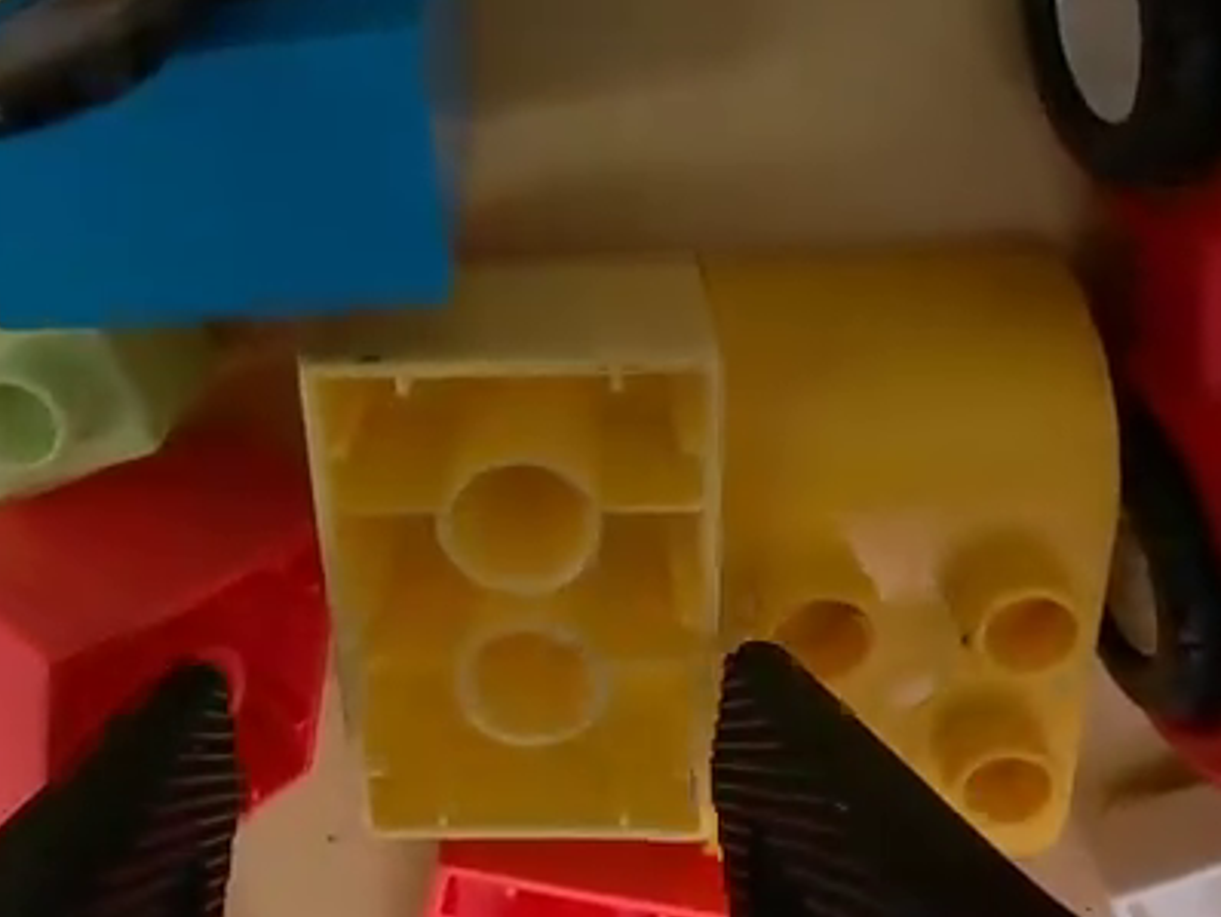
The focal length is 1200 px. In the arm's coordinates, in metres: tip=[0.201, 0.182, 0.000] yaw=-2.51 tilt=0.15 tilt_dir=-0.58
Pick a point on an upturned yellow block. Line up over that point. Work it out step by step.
Upturned yellow block: at (526, 608)
Going straight down, the gripper lands at: (484, 662)
Gap right in the picture ≈ 0.003 m
Gap up in the picture ≈ 0.005 m
Picture right, in the arm's axes = (cos(yaw), sin(yaw)) = (cos(-2.51), sin(-2.51)) = (-0.807, -0.590)
Picture up, in the arm's axes = (-sin(yaw), cos(yaw)) = (0.590, -0.807)
Move = gap right × picture right + gap up × picture up = 0.003 × (-0.807, -0.590) + 0.005 × (0.590, -0.807) = (0.001, -0.006) m
Goal = tip + move = (0.201, 0.182) + (0.001, -0.006) = (0.202, 0.176) m
Distance to move = √(0.001² + (-0.006)²) = 0.006 m
Lined up to begin with (within 0.02 m)? 0.006 < 0.02, so yes
